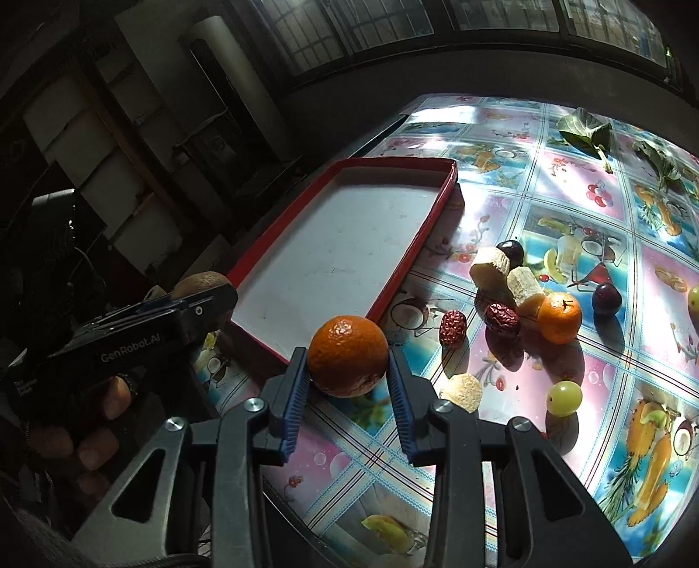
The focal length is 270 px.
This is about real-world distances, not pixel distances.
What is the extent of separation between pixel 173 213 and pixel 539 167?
204.3 cm

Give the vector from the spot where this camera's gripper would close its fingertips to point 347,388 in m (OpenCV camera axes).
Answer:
(-0.001, 0.003, -0.029)

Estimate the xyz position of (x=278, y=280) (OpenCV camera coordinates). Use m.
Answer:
(-0.078, -0.009, 0.306)

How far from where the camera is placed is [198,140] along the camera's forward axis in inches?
49.17

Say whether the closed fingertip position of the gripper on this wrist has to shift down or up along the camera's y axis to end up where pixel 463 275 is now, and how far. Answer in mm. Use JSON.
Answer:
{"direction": "up", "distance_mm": 48}

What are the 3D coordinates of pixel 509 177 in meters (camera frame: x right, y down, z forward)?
(0.202, -0.137, 0.267)

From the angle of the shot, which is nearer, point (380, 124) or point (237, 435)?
point (237, 435)

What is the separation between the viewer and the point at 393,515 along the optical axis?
0.121 m

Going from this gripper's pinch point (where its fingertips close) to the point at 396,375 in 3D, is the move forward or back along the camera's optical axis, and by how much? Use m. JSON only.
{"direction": "back", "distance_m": 0.036}

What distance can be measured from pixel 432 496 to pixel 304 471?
9.1 cm

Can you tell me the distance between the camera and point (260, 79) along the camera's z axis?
140.0cm

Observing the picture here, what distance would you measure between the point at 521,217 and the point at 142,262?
2122 mm

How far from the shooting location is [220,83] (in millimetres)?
1231

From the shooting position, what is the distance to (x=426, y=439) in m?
0.064

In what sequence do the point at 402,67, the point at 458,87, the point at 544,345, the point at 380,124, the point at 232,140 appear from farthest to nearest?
the point at 232,140 → the point at 402,67 → the point at 458,87 → the point at 380,124 → the point at 544,345

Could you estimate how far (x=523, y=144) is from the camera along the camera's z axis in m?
0.301

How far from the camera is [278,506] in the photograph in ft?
0.480

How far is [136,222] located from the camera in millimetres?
1418

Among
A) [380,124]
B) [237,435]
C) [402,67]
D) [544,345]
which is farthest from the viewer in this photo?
[402,67]

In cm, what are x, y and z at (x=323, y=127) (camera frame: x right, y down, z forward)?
(-16.0, -112.4, 164.2)

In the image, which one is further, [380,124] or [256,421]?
[380,124]

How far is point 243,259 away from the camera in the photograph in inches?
12.53

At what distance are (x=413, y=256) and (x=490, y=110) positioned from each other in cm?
42.5

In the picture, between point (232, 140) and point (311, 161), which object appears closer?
point (232, 140)

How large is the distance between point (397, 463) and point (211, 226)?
185.7 cm

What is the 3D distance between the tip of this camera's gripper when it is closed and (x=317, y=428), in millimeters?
89

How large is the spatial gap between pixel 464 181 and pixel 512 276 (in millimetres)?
175
